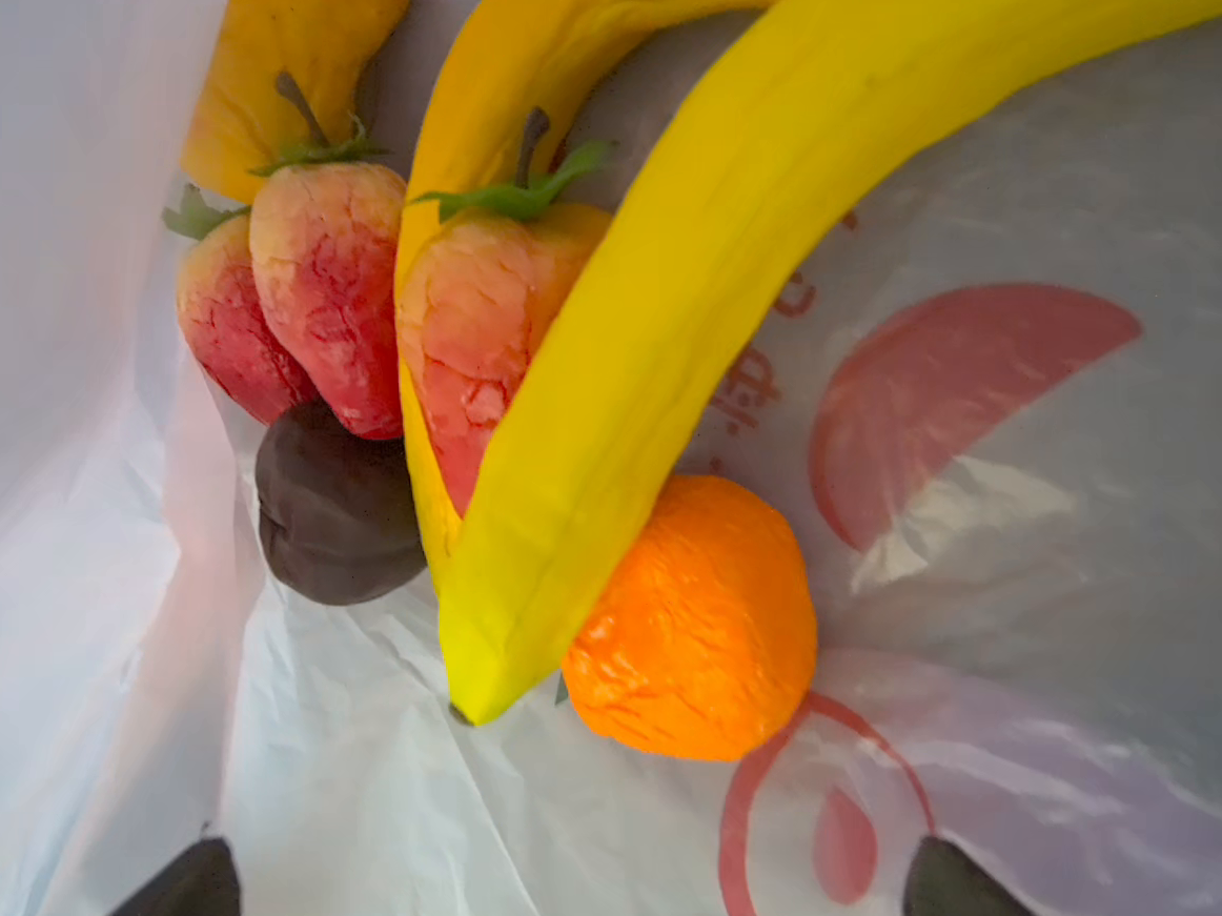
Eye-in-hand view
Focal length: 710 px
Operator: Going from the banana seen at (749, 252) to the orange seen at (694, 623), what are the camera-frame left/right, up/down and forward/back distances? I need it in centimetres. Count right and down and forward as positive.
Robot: [-0.4, +5.8, +2.5]
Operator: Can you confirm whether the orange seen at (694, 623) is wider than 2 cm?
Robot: yes
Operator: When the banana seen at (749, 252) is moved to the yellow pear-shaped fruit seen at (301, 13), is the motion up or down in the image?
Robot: up
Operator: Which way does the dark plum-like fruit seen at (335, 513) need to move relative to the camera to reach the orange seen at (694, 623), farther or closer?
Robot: closer
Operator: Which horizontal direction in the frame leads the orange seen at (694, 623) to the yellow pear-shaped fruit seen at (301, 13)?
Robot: left
